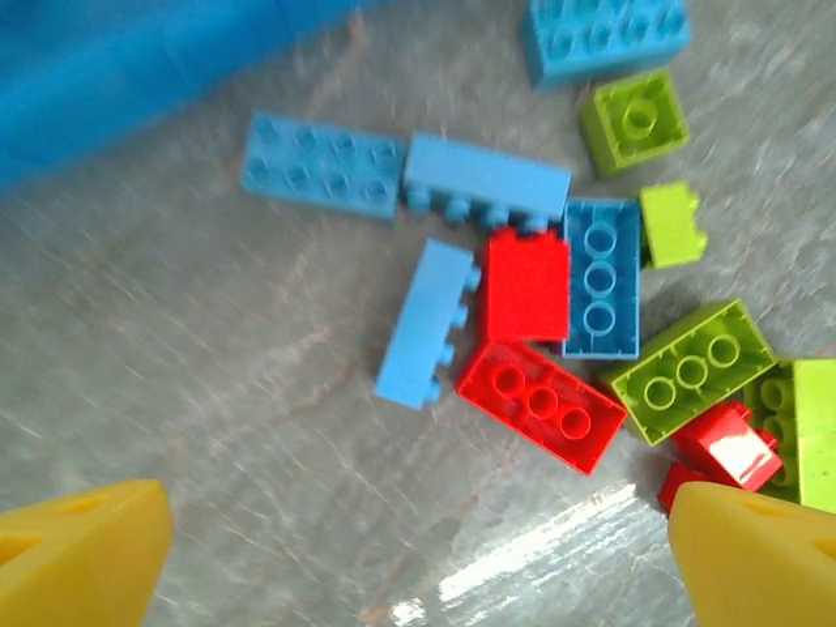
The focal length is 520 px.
If the lime brick at 634,123 stays put and the light blue brick at 419,349 is nudged so they touch, which way is the light blue brick at 419,349 nudged, right or left, as the camera sees it?
a: left
b: right
b: right

To switch this shot from landscape to portrait, suppose you rotate it a quarter turn to the right, clockwise. Would the lime brick at 634,123 then sit below or above the light blue brick at 419,349?
a: below
b: above
a: below

After a quarter turn clockwise of the image, which of the lime brick at 634,123 or the red studded plastic brick at 510,379 lies closer to the right edge?
a: the red studded plastic brick
b: the lime brick
b: the lime brick

